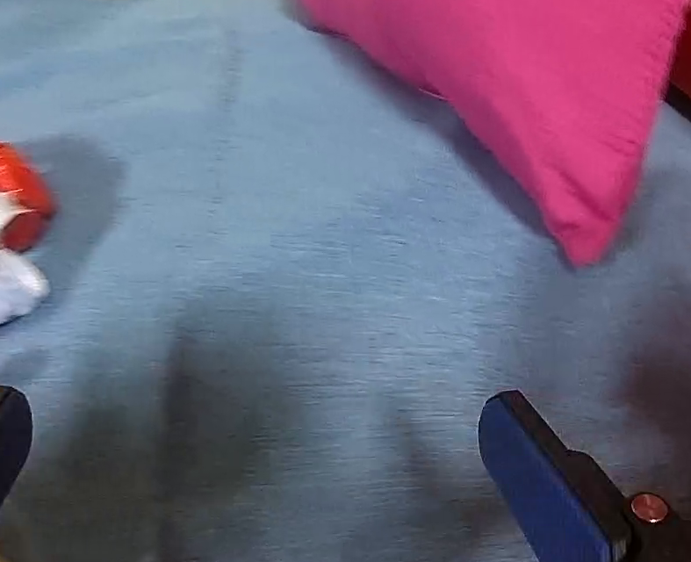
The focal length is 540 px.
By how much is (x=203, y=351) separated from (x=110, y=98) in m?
0.242

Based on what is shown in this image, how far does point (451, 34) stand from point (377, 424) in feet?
0.545

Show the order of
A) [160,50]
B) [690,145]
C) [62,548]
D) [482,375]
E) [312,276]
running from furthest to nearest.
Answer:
[160,50] → [690,145] → [312,276] → [482,375] → [62,548]

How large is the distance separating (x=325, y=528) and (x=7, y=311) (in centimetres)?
17.0

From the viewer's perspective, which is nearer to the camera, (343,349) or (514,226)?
(343,349)

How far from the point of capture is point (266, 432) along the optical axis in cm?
18.2

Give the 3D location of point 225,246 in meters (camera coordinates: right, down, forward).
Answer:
(-0.053, -0.015, 0.236)

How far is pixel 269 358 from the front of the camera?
7.91 inches

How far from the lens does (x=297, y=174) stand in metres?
0.265

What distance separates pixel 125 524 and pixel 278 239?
0.135m

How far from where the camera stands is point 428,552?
155 mm

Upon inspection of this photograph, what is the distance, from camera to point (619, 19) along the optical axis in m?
0.176

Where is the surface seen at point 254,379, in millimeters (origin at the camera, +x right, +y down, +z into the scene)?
(-33, 37, 195)

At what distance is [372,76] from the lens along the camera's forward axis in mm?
317

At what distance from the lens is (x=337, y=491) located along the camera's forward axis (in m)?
0.169

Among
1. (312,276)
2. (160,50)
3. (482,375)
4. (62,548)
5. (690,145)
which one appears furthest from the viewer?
(160,50)

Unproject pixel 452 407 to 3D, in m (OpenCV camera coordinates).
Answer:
(0.039, 0.045, 0.188)

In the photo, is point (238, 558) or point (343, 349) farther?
point (343, 349)

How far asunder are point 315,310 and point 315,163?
0.090m

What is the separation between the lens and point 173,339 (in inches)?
8.15

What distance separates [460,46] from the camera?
21.9 cm

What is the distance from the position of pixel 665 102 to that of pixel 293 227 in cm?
25.7

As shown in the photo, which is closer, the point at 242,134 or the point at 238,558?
the point at 238,558
